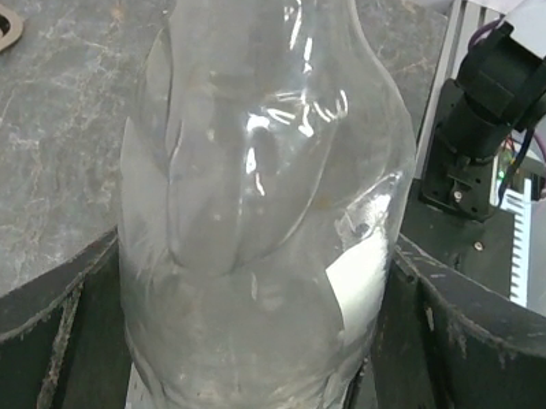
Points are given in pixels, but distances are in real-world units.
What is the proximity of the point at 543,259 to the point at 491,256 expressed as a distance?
0.060m

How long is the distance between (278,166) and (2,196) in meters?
0.424

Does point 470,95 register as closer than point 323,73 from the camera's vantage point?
No

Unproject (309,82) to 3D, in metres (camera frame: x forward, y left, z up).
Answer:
(0.076, -0.005, 0.018)

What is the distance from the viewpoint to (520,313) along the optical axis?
0.285 feet

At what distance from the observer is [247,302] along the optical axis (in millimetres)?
88

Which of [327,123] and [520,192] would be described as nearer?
[327,123]

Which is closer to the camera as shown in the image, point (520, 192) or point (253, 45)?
point (253, 45)

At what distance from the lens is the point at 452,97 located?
0.619 m

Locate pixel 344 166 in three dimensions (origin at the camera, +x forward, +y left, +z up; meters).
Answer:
(0.084, -0.011, 0.006)

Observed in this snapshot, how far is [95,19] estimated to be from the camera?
0.580 m

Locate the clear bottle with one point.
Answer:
[266,283]

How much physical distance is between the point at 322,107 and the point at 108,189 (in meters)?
0.414

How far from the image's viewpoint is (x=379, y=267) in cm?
10.3

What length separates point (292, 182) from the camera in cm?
7.9

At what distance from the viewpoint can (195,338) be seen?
9.2 centimetres

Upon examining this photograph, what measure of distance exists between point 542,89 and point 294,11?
18.01 inches

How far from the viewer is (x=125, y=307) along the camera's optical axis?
0.379 feet
